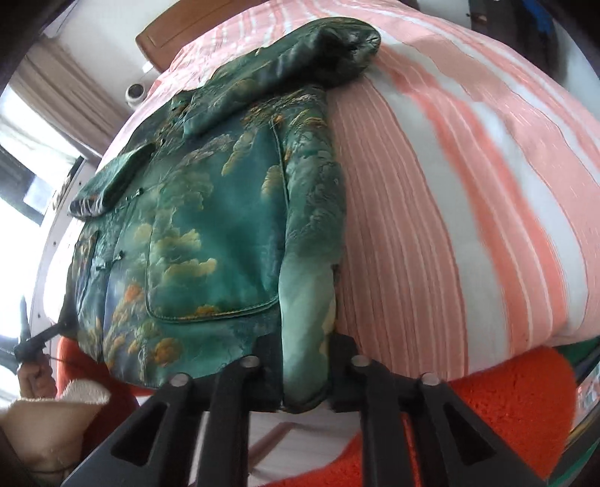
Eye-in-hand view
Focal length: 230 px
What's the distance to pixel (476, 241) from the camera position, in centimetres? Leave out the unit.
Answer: 10.8
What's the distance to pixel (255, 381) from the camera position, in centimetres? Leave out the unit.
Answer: 7.2
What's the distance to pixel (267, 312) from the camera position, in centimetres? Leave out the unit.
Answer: 11.7
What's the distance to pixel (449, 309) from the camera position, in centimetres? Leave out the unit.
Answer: 10.2
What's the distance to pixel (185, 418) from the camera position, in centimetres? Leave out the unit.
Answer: 5.2
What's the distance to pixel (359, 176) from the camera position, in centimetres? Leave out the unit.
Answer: 15.4
